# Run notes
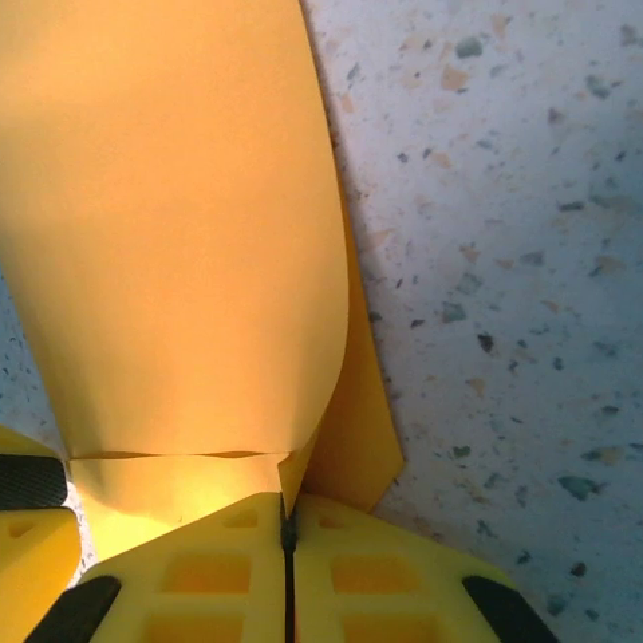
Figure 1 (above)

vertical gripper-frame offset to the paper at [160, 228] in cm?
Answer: I'd say 4.6 cm up.
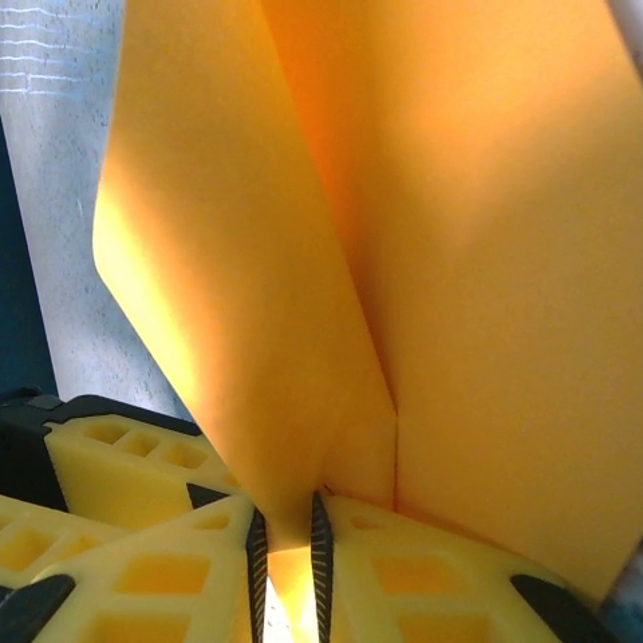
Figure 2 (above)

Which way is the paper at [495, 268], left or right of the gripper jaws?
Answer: Pretty sure it's right.
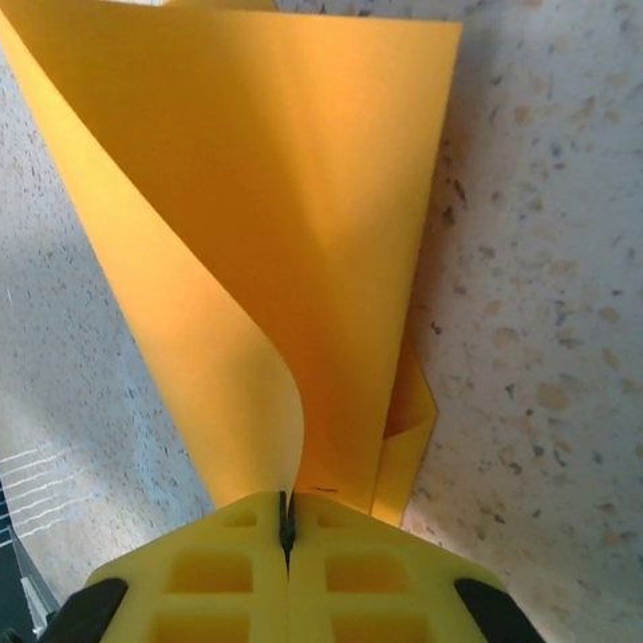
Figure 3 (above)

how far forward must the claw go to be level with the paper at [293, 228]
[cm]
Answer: 1.8 cm more.
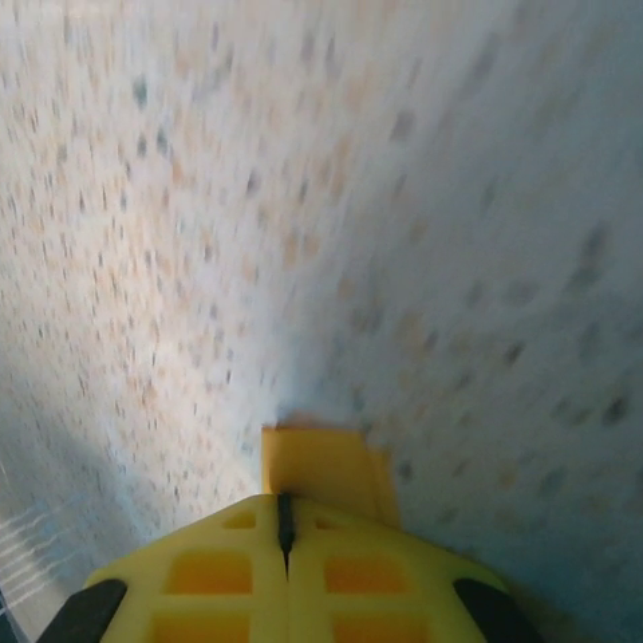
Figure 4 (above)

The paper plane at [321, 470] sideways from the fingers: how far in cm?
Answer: Estimate: 0.5 cm to the right.
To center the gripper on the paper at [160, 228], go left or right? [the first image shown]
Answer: Easy: left.
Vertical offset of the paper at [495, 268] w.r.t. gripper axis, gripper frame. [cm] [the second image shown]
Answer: 5.1 cm up in the wrist view.
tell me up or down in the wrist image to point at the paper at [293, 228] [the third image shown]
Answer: Needs to go up.
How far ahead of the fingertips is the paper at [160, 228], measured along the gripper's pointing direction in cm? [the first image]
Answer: Looks like 2.4 cm.
